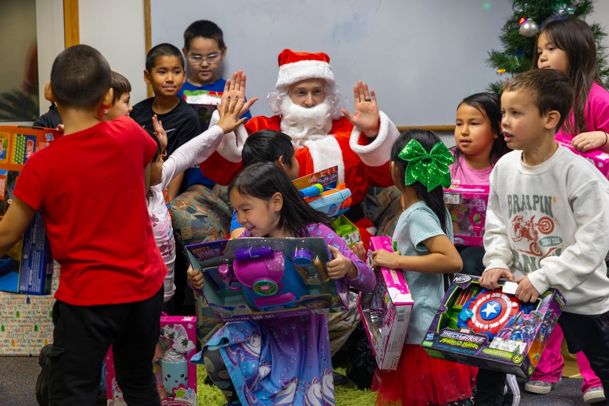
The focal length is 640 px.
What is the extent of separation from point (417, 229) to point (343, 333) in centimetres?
76

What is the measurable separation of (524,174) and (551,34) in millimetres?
976

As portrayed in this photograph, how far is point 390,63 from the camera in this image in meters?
3.92

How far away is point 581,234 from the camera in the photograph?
1.96 meters

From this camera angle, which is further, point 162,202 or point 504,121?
point 162,202

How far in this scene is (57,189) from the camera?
175 cm

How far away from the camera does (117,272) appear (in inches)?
71.3

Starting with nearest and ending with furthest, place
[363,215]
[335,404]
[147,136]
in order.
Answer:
[147,136], [335,404], [363,215]

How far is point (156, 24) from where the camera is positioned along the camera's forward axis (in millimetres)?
3861

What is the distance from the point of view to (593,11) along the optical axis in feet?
10.9

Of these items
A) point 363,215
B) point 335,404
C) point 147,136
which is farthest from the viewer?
point 363,215

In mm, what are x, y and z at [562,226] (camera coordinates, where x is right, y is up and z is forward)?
(814, -73, 2025)

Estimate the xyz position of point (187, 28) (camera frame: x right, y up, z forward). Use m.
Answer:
(-0.69, 1.03, 3.78)

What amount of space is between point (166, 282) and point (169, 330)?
13.5 inches

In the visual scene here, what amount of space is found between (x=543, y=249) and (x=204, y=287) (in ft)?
3.63

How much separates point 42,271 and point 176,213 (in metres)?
1.17

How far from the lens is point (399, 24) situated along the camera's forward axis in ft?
12.8

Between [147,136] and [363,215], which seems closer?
[147,136]

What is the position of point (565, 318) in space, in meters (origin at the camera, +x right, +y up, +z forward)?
(0.84, -0.37, 2.07)

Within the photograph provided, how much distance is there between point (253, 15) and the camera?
3.88 metres

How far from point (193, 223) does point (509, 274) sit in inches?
63.8

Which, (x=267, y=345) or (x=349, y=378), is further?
(x=349, y=378)

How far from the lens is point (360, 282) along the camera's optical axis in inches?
85.4
